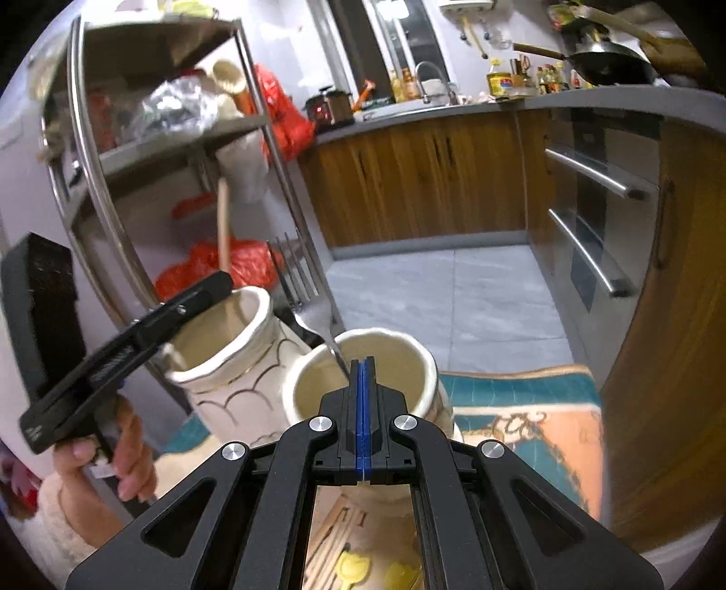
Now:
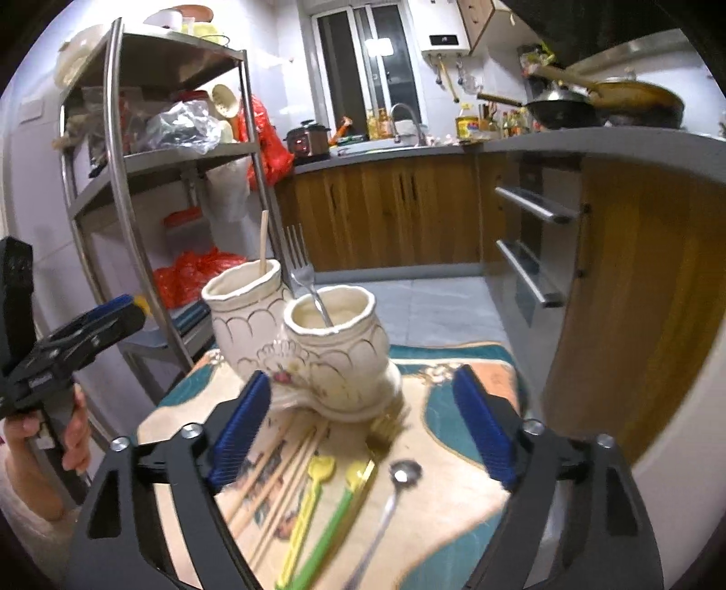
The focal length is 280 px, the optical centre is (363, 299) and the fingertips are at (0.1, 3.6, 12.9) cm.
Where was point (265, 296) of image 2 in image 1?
[254, 361]
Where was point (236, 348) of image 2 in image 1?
[218, 432]
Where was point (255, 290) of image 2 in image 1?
[229, 362]
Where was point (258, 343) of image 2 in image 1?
[250, 431]
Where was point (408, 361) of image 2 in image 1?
[472, 411]
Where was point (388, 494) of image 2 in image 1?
out of view
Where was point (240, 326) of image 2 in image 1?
[216, 413]
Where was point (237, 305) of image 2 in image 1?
[206, 386]
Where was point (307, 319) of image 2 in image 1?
[328, 374]
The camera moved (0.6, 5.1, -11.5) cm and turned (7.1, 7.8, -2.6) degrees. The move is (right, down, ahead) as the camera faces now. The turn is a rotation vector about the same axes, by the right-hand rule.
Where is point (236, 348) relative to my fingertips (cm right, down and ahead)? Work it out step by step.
Match in image 1: (218, 432)
Lens distortion: too large to triangulate
Depth ≈ 23.1 cm
Right of the camera ≈ -11.5 cm
Down from the camera ≈ 4.4 cm
From the fingertips = (right, down, depth) - fingertips = (-11.5, 4.4, 23.1) - (0.1, 3.6, 12.9) = (-11.6, 0.8, 10.2) cm
Would the fingertips close on that exact spot? no
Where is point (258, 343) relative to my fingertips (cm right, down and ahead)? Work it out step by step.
Match in image 1: (250, 431)
Lens distortion: too large to triangulate
Depth ≈ 23.1 cm
Right of the camera ≈ -9.2 cm
Down from the camera ≈ 3.8 cm
From the fingertips = (right, down, depth) - fingertips = (-9.2, 3.8, 23.1) - (0.1, 3.6, 12.9) = (-9.3, 0.2, 10.2) cm
Would the fingertips close on that exact spot? no
